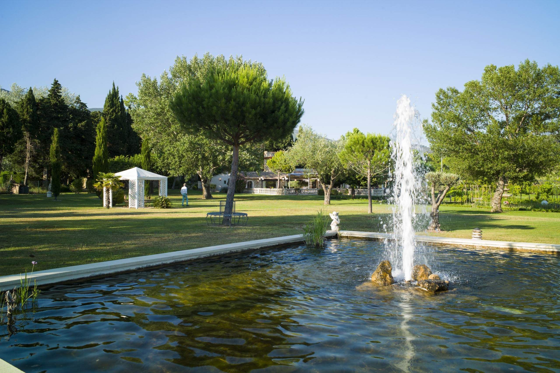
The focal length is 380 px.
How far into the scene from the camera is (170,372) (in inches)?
144

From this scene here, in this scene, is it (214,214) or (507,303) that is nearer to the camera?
(507,303)

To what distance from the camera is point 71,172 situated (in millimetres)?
46250

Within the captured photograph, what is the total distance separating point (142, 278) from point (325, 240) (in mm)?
6700

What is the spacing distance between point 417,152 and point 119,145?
5267cm

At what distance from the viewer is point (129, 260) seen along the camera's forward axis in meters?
7.43

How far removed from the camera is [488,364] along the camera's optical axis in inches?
154

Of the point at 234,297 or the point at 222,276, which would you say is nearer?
the point at 234,297

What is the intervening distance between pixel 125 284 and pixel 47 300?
1250mm

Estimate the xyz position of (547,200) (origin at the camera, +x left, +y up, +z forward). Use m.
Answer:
(-21.85, -1.11, 30.81)

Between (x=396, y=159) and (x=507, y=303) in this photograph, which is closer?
(x=507, y=303)

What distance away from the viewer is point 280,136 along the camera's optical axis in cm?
1638

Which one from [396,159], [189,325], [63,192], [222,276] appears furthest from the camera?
[63,192]

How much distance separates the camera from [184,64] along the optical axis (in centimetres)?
3662

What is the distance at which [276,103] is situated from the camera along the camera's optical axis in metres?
15.7

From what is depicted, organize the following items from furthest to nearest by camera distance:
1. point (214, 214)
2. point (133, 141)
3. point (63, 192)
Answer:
1. point (133, 141)
2. point (63, 192)
3. point (214, 214)

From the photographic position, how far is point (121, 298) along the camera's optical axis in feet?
19.2

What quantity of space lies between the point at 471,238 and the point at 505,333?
8.07 meters

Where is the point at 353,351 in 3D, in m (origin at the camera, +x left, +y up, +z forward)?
(-0.82, -1.84, 4.21)

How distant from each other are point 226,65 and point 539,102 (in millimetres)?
24571

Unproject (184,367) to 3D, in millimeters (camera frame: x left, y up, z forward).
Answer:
(943, -1794, 3740)

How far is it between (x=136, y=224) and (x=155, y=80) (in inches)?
1045

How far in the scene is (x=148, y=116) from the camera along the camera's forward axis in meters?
36.9
